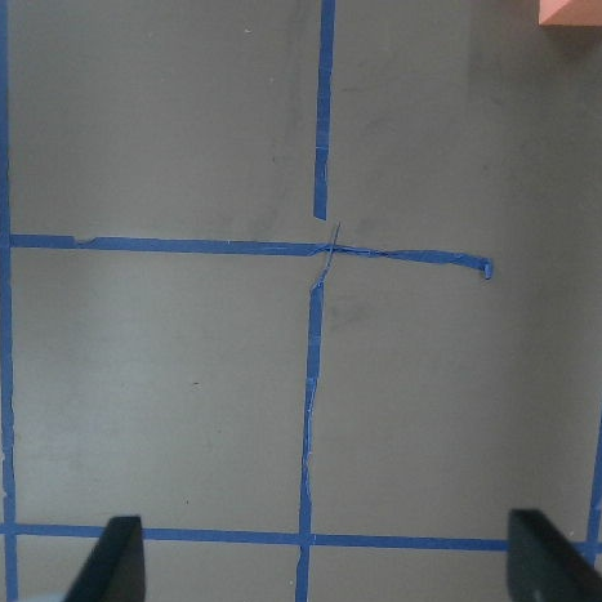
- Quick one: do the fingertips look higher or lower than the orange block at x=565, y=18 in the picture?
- In the picture, the fingertips appear lower than the orange block at x=565, y=18.
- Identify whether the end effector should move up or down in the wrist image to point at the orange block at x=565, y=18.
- Direction: up.
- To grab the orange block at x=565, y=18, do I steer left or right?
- The answer is right.
